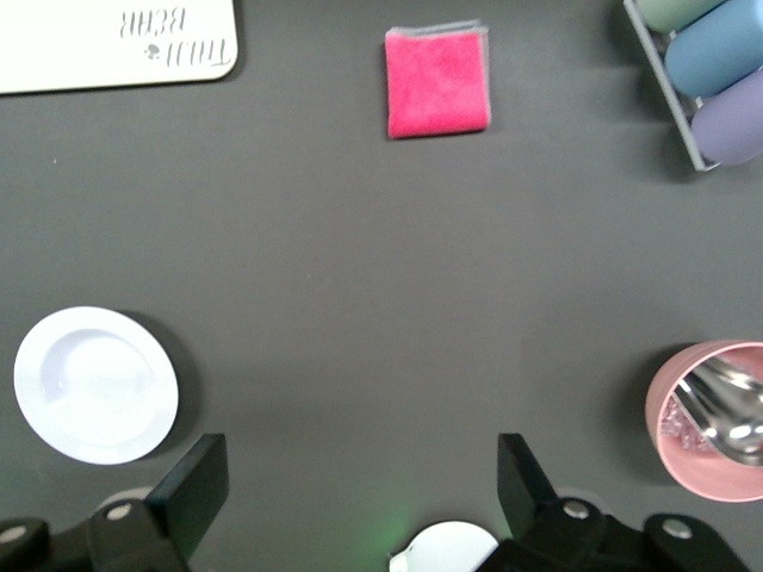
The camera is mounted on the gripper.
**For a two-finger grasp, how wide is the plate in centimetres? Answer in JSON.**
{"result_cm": 22.6}

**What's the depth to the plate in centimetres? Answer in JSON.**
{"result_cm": 62.4}

